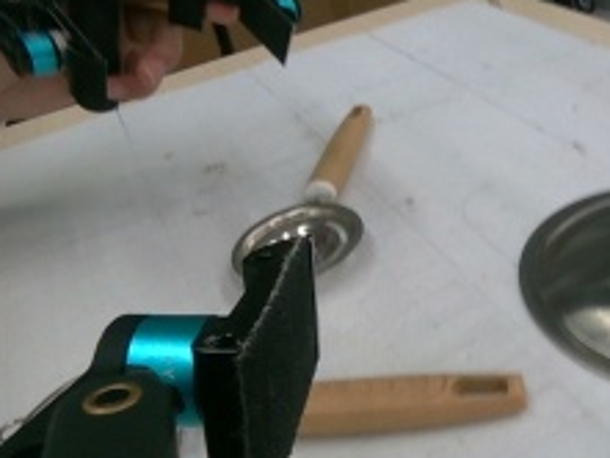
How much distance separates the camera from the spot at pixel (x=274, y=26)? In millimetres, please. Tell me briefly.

Approximately 311mm.

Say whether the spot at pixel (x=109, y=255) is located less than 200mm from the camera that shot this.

no

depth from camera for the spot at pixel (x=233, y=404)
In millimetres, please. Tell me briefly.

Roughly 70mm.

